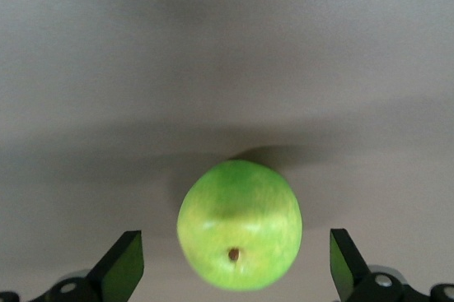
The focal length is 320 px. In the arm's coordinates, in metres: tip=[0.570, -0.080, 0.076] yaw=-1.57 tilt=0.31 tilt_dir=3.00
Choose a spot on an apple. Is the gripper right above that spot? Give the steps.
Apple: at (240, 223)
Where the gripper would land: (239, 207)
Offset right in the image: about 0.000 m
Offset up in the image: about -0.007 m
Image right, in the arm's axes = (cos(yaw), sin(yaw)) = (cos(-1.57), sin(-1.57)) = (0.001, -1.000)
Image up, in the arm's axes = (-sin(yaw), cos(yaw)) = (1.000, 0.001)
Move = offset right * image right + offset up * image up = 0.000 * (0.001, -1.000) + (-0.007) * (1.000, 0.001) = (-0.007, 0.000) m
New position = tip + move = (0.570, -0.080) + (-0.007, 0.000) = (0.563, -0.080) m
Length of the move = sqrt((-0.007)^2 + 0.000^2) = 0.007 m
Lined up (within 0.02 m)? 0.007 < 0.02, so yes
